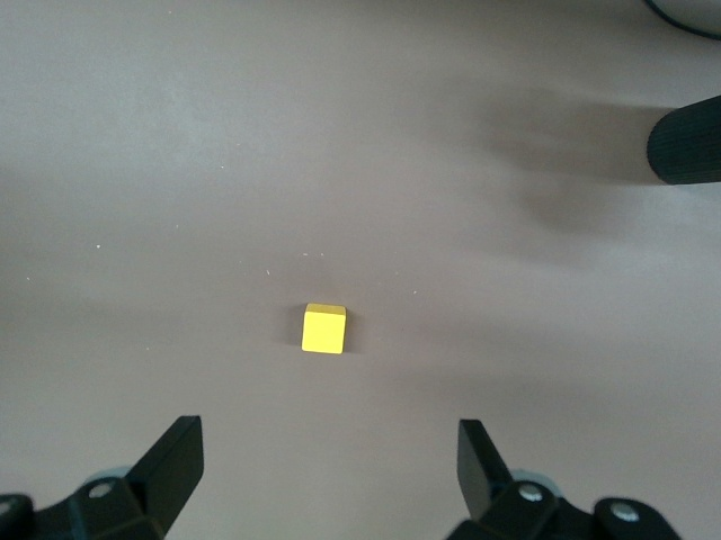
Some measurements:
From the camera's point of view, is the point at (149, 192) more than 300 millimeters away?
yes
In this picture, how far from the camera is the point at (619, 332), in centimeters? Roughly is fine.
59 centimeters
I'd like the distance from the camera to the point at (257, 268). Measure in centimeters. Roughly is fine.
57 centimeters
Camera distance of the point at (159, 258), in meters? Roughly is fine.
0.56 meters
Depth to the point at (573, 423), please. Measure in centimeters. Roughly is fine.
61 centimeters
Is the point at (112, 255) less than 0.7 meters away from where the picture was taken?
yes
